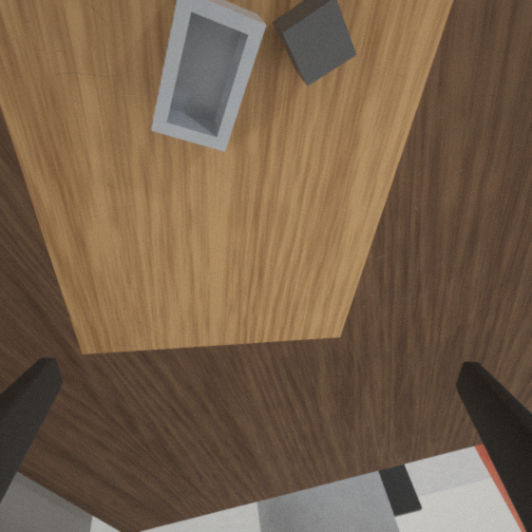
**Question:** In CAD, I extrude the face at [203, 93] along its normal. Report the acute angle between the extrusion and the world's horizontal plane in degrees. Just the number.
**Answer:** 90

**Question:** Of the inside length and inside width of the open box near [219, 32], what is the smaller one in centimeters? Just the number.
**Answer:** 3.3

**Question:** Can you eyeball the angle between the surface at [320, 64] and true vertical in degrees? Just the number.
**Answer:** 90

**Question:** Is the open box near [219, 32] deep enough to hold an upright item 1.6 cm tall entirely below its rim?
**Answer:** Yes

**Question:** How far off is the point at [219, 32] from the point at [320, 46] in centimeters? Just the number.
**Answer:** 6.3

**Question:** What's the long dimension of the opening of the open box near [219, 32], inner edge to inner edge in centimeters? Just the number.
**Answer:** 6.3

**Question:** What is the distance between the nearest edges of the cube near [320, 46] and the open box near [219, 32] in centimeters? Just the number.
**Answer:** 1.0

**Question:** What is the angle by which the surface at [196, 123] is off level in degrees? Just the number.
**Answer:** 90

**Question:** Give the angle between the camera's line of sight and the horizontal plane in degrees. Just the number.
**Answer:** 48

